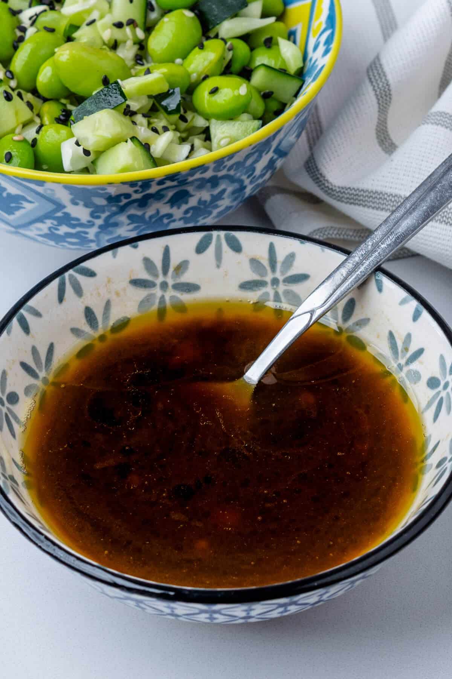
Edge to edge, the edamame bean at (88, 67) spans 0.011 m.
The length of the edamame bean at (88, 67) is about 0.017 m.
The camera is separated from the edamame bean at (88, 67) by 0.265 m.
